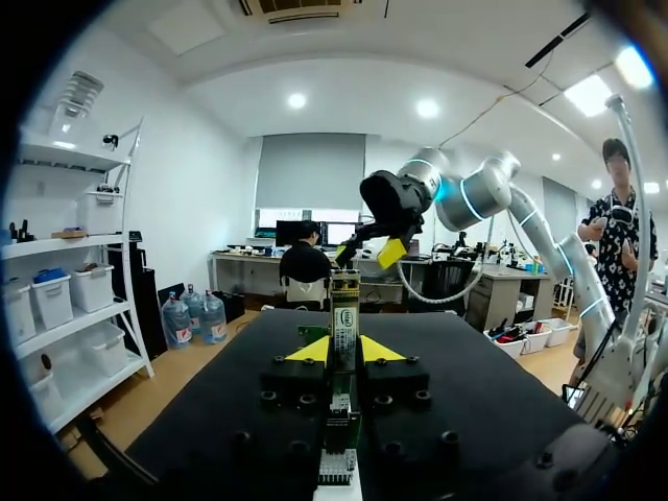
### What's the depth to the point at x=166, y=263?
Approximately 5.6 ft.

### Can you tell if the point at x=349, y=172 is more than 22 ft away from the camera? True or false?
false

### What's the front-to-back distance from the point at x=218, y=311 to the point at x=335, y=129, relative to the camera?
Something like 4.0 ft.

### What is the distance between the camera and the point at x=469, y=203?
The camera is 1.3 ft from the point at x=469, y=203.

